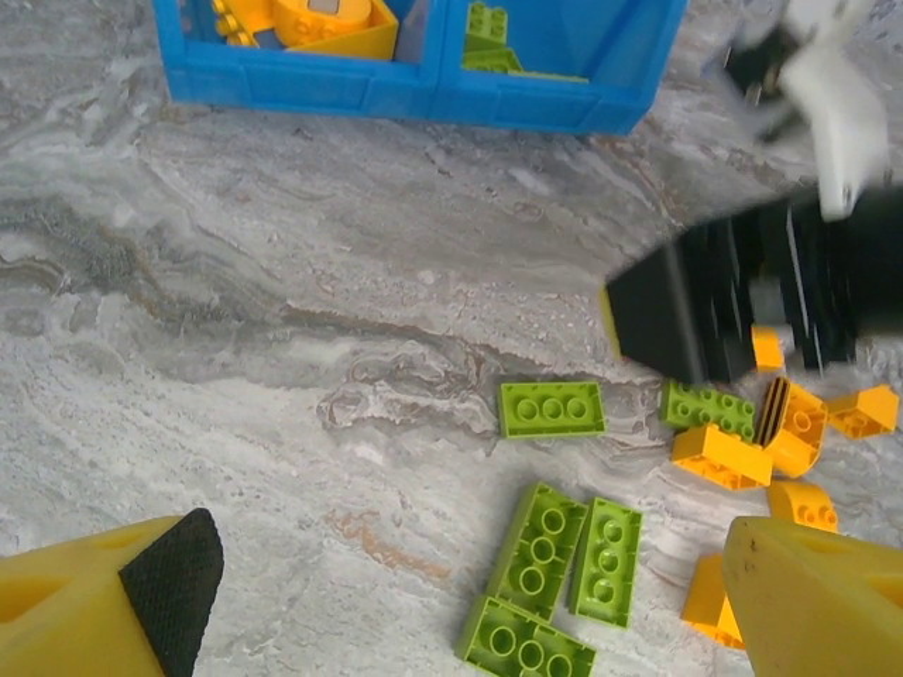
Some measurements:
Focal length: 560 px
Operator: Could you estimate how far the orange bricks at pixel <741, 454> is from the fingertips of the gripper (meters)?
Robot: Roughly 0.292 m.
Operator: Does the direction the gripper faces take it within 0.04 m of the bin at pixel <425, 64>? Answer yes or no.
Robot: no
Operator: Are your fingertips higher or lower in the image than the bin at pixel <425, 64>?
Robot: In the image, the fingertips appear lower than the bin at pixel <425, 64>.
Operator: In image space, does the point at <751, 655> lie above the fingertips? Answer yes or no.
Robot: No.
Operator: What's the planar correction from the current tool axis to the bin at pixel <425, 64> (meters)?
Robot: The gripper should go 0.024 m left and 0.078 m up.
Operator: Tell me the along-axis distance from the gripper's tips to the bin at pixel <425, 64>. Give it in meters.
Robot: Looks like 0.292 m.
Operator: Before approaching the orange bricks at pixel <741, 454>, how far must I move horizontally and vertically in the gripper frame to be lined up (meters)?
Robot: Shift 0.166 m right and 0.133 m down.
